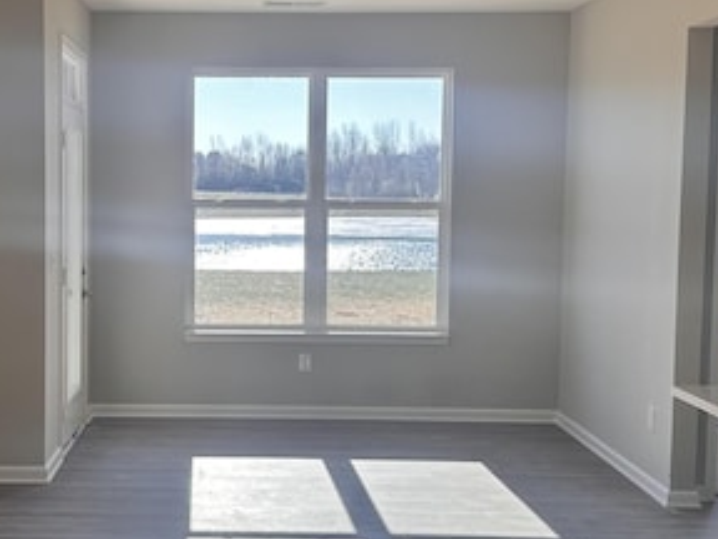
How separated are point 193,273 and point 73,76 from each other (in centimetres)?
151

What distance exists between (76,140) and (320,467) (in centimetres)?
237

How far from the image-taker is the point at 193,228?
6522 mm

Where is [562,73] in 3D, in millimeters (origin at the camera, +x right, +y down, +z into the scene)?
(1269, -1243, 6665)

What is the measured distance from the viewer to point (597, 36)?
6.11 m

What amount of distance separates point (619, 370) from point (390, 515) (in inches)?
68.5

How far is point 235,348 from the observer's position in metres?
6.55

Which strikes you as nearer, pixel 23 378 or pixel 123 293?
pixel 23 378

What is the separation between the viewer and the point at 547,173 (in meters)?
6.68

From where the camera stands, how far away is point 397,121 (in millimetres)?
6674

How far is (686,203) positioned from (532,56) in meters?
2.10

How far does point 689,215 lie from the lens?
4.86 meters

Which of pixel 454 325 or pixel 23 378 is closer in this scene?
pixel 23 378

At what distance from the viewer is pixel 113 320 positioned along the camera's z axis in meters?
6.44

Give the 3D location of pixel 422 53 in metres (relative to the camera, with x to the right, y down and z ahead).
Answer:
(0.39, -1.38, 6.59)

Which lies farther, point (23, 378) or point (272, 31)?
point (272, 31)

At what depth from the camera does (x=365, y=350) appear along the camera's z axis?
21.7 feet

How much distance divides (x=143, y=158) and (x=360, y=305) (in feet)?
5.60

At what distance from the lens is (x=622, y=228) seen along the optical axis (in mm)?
5671

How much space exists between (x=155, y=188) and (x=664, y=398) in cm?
329

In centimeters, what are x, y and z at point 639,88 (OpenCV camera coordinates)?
(141, -92, 541)
